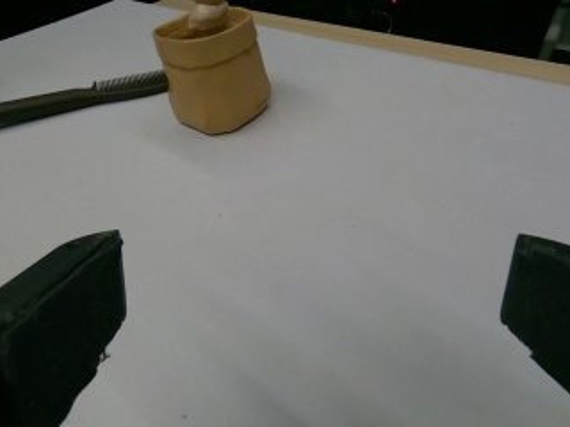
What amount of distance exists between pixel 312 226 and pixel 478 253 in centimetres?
9.1

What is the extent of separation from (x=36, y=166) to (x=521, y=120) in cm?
38.0

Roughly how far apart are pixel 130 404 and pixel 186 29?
0.27 meters

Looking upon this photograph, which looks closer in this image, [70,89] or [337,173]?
[337,173]

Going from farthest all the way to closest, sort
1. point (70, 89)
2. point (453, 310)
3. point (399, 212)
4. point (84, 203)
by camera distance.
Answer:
point (70, 89) > point (84, 203) > point (399, 212) > point (453, 310)

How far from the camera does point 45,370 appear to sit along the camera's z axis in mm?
61

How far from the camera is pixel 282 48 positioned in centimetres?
43.5

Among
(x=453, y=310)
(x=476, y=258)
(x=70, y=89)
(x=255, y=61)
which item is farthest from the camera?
(x=70, y=89)

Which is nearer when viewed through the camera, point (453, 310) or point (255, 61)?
point (453, 310)

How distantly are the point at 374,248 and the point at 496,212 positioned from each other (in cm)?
7.7

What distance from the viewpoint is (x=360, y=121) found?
313mm

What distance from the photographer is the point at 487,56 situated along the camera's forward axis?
1.428 feet

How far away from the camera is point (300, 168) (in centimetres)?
27.6

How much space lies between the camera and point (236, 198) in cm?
25.8

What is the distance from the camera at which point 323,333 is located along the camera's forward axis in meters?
0.18

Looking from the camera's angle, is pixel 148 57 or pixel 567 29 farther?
pixel 567 29

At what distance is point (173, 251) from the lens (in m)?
0.23

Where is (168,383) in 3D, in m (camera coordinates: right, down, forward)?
(-0.052, 0.076, 0.170)

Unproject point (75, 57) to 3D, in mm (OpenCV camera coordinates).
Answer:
(-259, -193, 468)

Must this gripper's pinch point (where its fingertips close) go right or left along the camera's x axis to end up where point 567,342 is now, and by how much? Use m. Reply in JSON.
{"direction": "right", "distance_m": 0.048}

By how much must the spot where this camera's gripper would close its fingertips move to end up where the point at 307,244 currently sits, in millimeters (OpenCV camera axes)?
(7, 11, 110)

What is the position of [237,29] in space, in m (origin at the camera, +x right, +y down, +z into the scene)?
(-0.034, -0.131, 0.273)

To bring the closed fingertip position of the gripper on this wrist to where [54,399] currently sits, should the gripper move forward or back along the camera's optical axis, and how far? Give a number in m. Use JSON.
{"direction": "back", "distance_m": 0.049}

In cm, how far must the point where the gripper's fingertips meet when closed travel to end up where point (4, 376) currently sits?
7.6

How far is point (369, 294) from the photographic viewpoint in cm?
19.7

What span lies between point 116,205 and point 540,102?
334mm

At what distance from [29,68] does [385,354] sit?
20.10 inches
